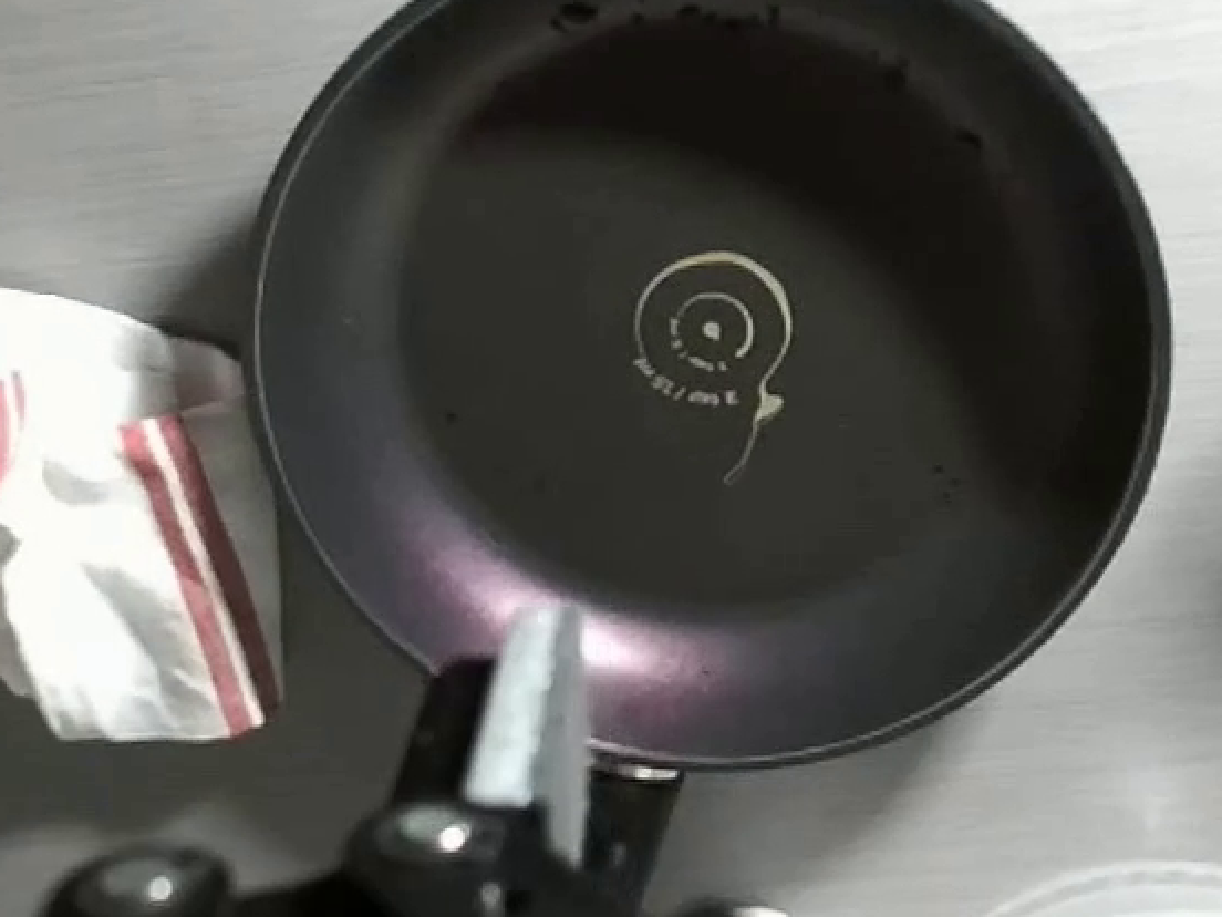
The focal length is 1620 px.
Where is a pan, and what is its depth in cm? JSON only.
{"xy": [709, 286], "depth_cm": 57.8}
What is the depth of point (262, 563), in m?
0.62
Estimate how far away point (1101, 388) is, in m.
0.55
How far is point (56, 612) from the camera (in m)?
0.59
